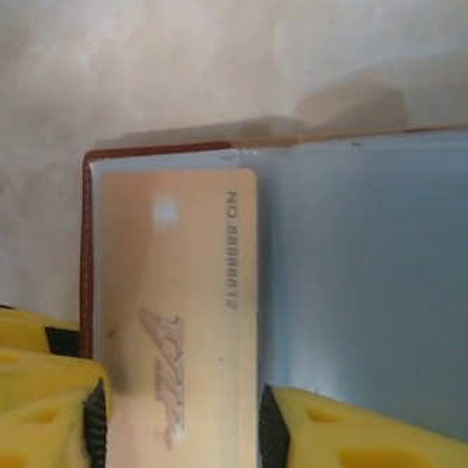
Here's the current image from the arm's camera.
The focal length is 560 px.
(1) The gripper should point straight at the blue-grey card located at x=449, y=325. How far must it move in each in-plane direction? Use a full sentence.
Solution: Lining the jaws up with the blue-grey card located at x=449, y=325 requires a translation of 4.5 centimeters to the right and 1.3 centimeters up.
